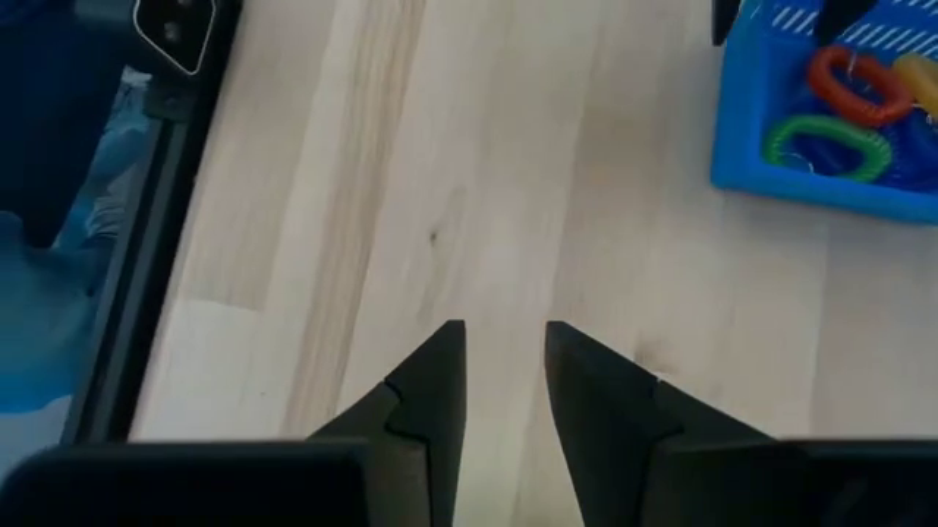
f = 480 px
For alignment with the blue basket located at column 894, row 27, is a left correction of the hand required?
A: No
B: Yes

A: No

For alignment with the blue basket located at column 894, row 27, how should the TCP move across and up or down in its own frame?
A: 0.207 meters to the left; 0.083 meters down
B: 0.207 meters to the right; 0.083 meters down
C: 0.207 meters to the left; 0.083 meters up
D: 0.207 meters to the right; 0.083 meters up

D: 0.207 meters to the right; 0.083 meters up

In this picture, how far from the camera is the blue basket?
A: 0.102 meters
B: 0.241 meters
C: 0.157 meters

B: 0.241 meters

